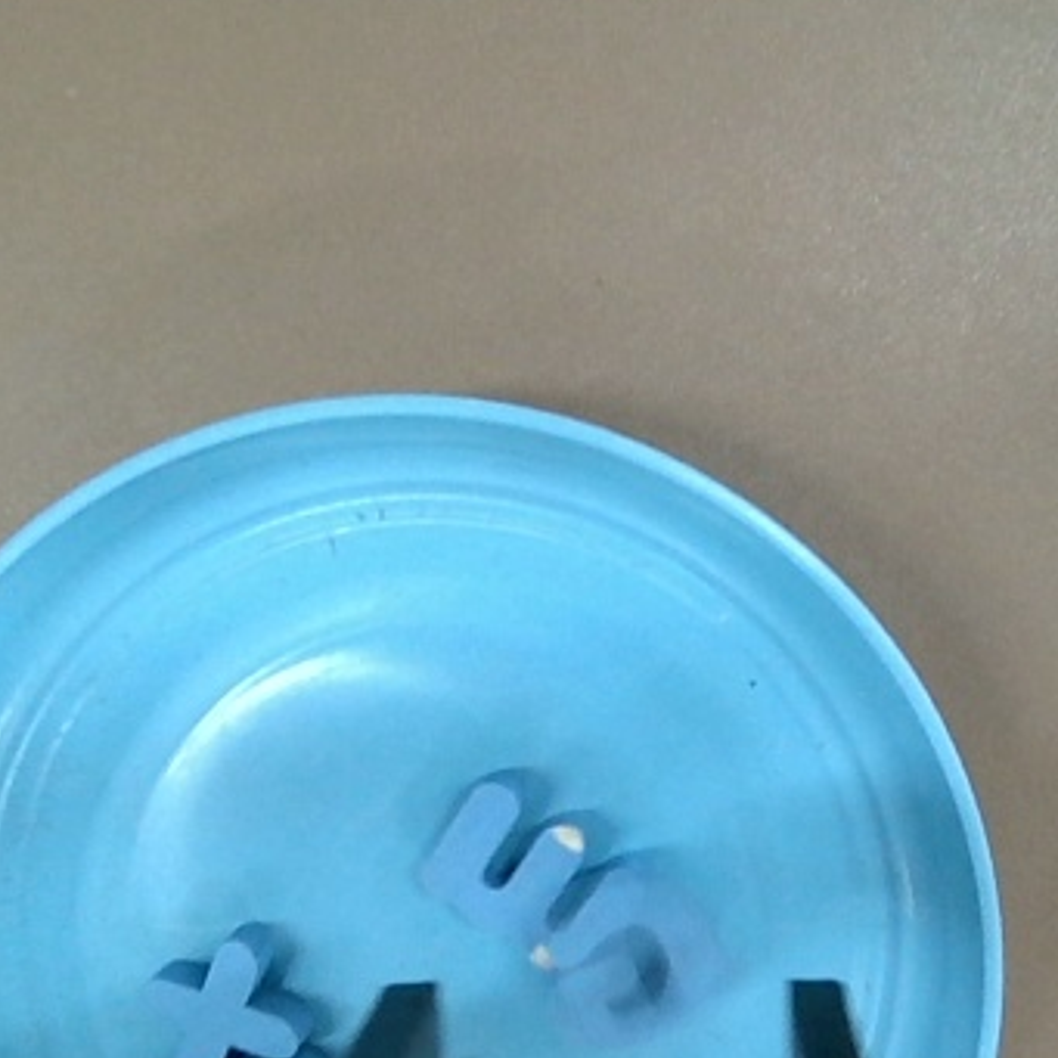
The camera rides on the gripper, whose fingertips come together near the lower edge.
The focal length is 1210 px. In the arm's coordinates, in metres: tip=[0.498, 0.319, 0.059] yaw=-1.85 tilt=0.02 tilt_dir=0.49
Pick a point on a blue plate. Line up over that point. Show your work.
Blue plate: at (407, 634)
Going straight down, the gripper lands at: (630, 910)
Error right in the image ≈ -0.039 m
Error up in the image ≈ 0.049 m
Image right, in the arm's axes = (cos(yaw), sin(yaw)) = (cos(-1.85), sin(-1.85)) = (-0.276, -0.961)
Image up, in the arm's axes = (-sin(yaw), cos(yaw)) = (0.961, -0.276)
Move = error right · image right + error up · image up = -0.039 · (-0.276, -0.961) + 0.049 · (0.961, -0.276) = (0.058, 0.024) m
New position = tip + move = (0.498, 0.319) + (0.058, 0.024) = (0.556, 0.343) m
Distance to move = √(0.058² + 0.024²) = 0.063 m
Lined up to begin with (within 0.02 m)? 0.063 ≥ 0.02, so no
